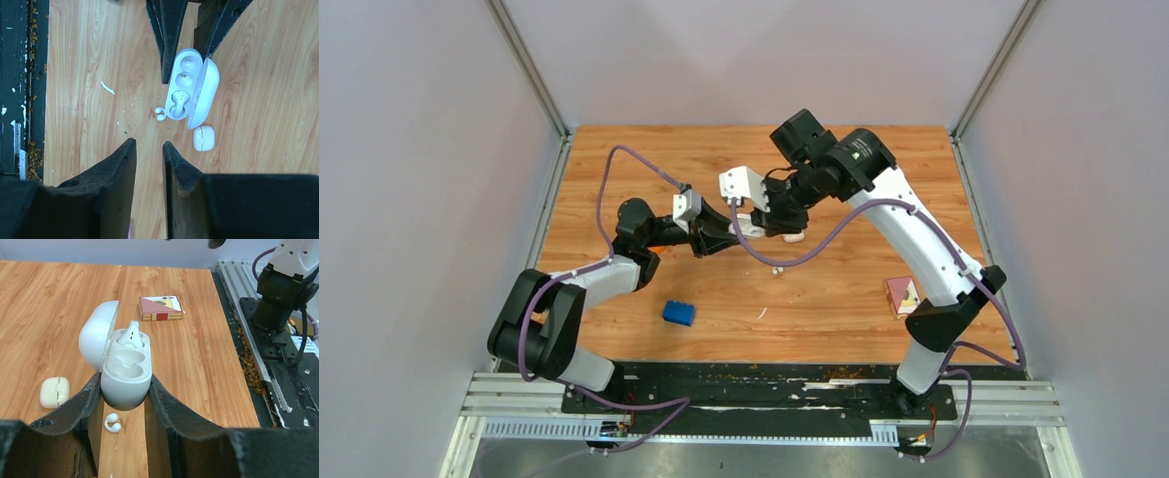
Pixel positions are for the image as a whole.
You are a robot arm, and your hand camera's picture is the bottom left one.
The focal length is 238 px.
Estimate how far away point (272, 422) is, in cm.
37.6
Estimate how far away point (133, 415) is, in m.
0.365
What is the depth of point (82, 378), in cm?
41.4
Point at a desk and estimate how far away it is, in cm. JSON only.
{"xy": [0, 324], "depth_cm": 51.5}
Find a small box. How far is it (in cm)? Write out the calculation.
Location: (161, 307)
Endpoints: (140, 309), (181, 307)
Span in pixels = sqrt((181 - 140)^2 + (309 - 307)^2) = 41 px
True span: about 9.2 cm
Depth = focal length * true span / span in pixels = 238 * 9.2 / 41 = 53.4 cm
